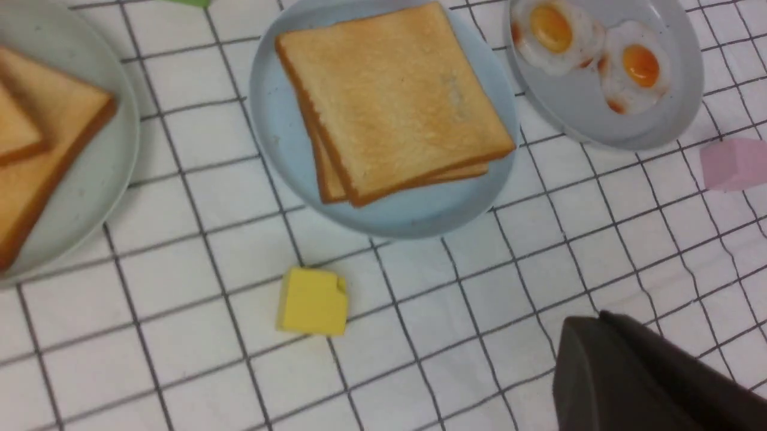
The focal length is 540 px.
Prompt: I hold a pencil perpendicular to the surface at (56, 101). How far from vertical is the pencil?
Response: Approx. 1°

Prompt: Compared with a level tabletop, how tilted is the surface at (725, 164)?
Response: Approx. 87°

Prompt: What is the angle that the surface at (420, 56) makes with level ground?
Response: Approx. 4°

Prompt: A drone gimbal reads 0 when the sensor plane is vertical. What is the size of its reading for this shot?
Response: Approx. 67°

